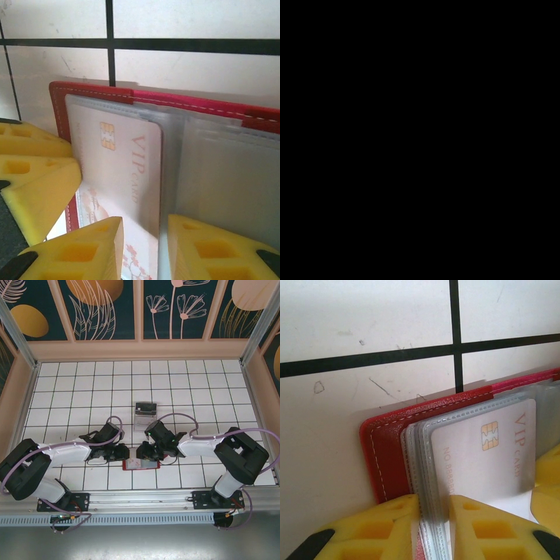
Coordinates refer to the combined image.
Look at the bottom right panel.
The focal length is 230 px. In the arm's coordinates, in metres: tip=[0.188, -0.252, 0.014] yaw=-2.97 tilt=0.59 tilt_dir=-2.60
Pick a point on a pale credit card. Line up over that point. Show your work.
Pale credit card: at (483, 455)
Spot straight below the gripper: (433, 505)
Error right in the image ≈ 0.021 m
Error up in the image ≈ 0.019 m
Image right, in the arm's axes = (cos(yaw), sin(yaw)) = (cos(-2.97), sin(-2.97)) = (-0.985, -0.171)
Image up, in the arm's axes = (-sin(yaw), cos(yaw)) = (0.171, -0.985)
Move = error right * image right + error up * image up = 0.021 * (-0.985, -0.171) + 0.019 * (0.171, -0.985) = (-0.017, -0.022) m
Target = tip + move = (0.188, -0.252) + (-0.017, -0.022) = (0.171, -0.274) m
Distance to move = sqrt((-0.017)^2 + (-0.022)^2) = 0.028 m
Lined up before moving (within 0.02 m)? 0.028 >= 0.02, so no
